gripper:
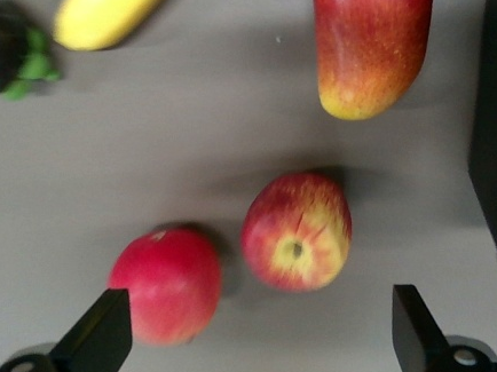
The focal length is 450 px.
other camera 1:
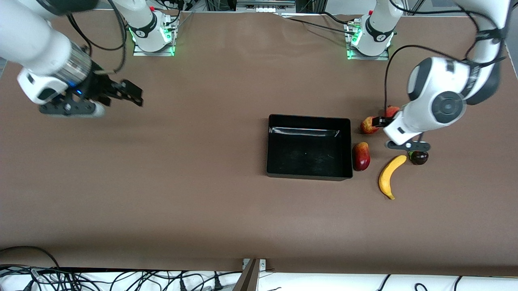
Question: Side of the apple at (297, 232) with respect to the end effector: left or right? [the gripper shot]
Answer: right

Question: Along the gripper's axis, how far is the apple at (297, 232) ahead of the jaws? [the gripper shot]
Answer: ~0.096 metres

